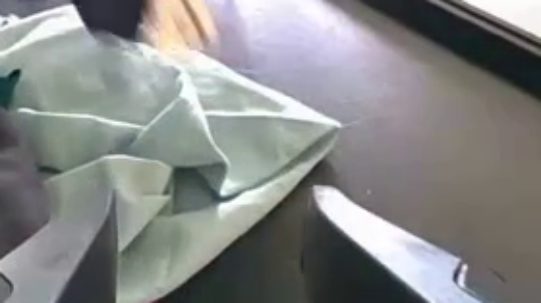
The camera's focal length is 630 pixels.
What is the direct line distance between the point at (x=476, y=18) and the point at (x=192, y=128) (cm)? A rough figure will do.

25 centimetres

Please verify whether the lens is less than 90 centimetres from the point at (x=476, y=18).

yes

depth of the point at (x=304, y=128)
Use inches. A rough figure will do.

14 inches

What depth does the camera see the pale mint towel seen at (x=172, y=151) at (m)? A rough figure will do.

0.32 metres

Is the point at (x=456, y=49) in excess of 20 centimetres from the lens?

yes

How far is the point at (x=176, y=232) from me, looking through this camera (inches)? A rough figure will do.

12 inches

